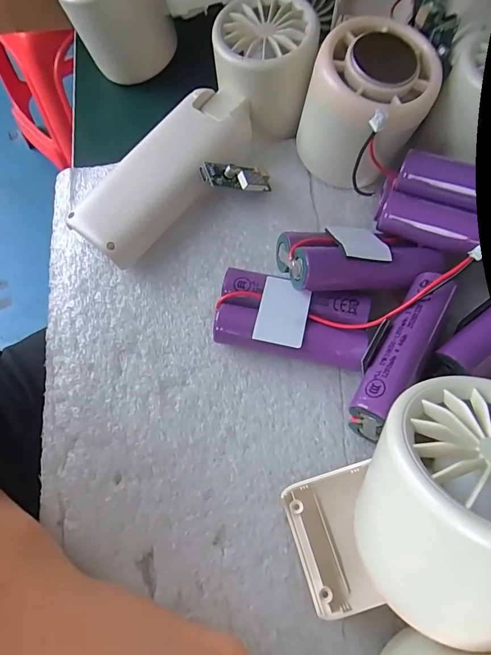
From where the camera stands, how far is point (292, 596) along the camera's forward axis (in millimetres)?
145

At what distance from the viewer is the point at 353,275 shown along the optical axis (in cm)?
16.6

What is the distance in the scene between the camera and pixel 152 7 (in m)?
0.229

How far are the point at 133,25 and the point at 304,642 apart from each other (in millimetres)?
310

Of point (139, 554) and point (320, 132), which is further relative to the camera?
point (320, 132)

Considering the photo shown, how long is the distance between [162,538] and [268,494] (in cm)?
4.4

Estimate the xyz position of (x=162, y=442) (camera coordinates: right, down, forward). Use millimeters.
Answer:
(-34, 47, 164)

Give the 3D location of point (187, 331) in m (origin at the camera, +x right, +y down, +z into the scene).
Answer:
(-0.027, 0.002, 0.187)

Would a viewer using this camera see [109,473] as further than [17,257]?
No

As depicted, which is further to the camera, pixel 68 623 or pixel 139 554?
pixel 139 554

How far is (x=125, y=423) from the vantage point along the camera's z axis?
16.6 centimetres

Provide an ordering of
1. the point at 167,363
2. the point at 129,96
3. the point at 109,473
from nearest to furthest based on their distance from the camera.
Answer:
1. the point at 109,473
2. the point at 167,363
3. the point at 129,96

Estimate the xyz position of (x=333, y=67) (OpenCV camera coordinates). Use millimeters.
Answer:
(39, -115, 176)

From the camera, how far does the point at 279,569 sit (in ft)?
0.486

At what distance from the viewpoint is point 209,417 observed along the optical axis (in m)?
0.170

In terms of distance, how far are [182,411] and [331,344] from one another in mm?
70

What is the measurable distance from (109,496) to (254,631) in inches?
2.81

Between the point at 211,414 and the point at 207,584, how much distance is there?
0.204 feet

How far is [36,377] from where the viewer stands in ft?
1.263

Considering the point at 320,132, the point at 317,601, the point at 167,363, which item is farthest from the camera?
the point at 320,132

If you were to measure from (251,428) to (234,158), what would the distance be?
0.131m

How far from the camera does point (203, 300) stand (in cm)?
19.3

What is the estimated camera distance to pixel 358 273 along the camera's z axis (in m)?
0.165
